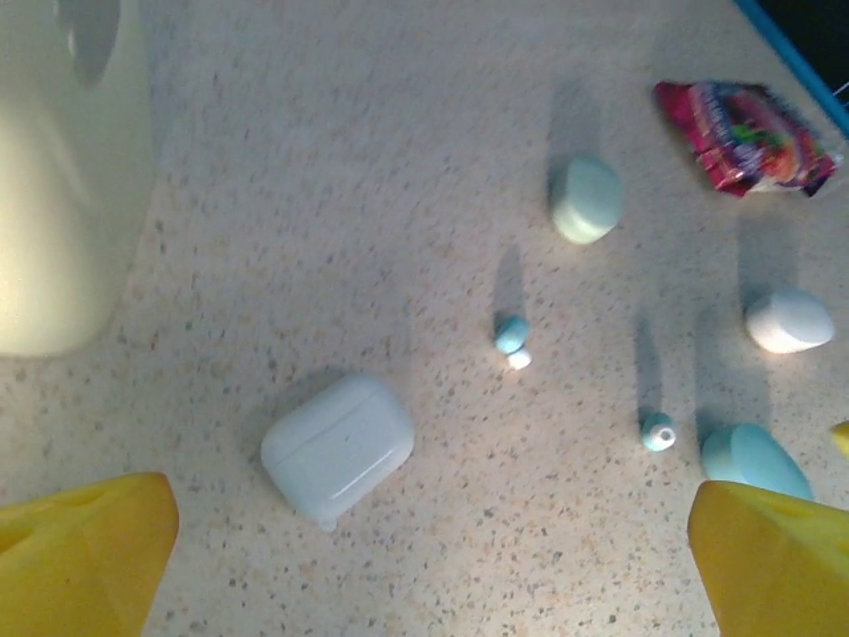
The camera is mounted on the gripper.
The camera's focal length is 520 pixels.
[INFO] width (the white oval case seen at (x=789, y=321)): 5.8 cm.
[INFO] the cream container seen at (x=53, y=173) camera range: 13.3 cm.
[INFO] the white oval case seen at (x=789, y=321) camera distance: 33.4 cm.
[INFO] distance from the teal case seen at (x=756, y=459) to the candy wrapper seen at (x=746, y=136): 25.5 cm.
